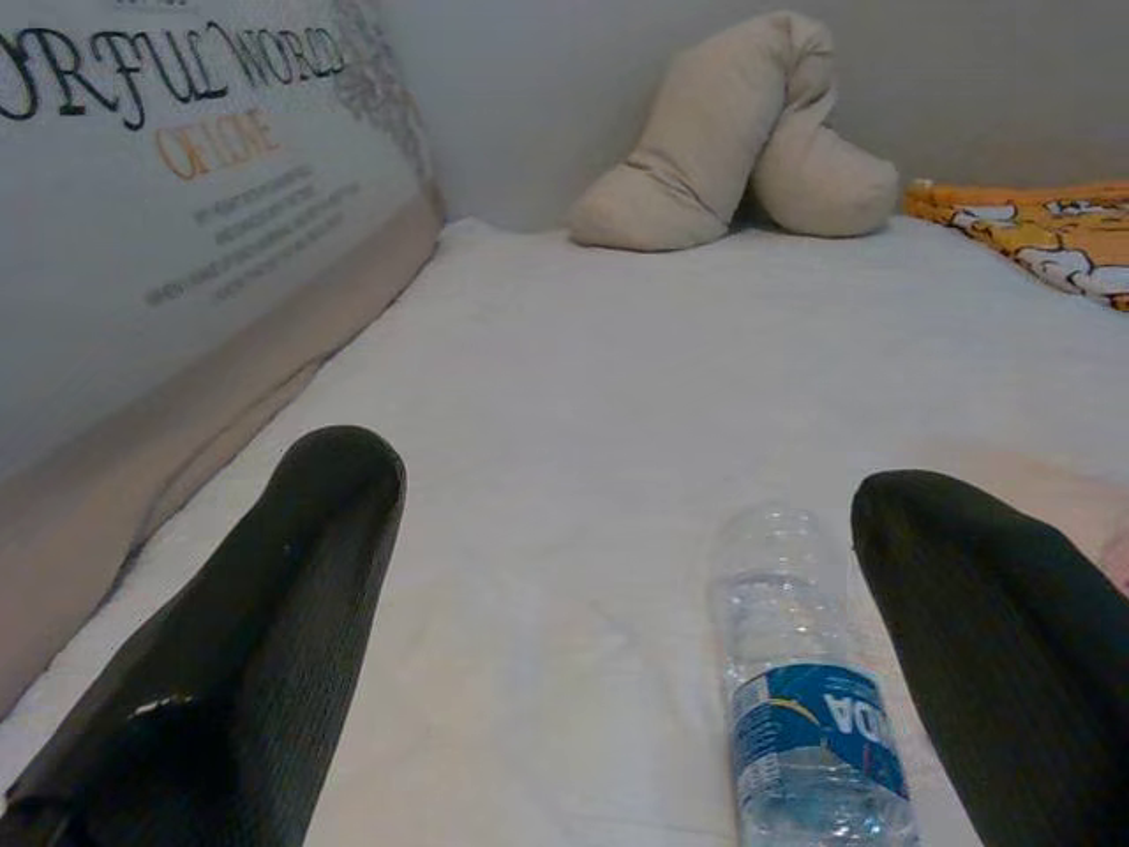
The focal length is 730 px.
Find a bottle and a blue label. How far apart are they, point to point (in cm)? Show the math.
Bottle: at (817, 768), depth: about 25.8 cm
Blue label: at (824, 706), depth: about 27.1 cm
Offset in the image plane: about 1.8 cm
Depth offset = 27.1 - 25.8 = 1.3 cm
Distance = sqrt(offset in the image plane^2 + depth offset^2) = sqrt(1.8^2 + 1.3^2) = 2.2 cm
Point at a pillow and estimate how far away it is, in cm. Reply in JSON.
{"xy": [230, 207], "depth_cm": 62.4}
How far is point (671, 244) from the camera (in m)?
1.02
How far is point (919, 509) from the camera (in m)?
0.09
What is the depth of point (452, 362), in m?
0.71
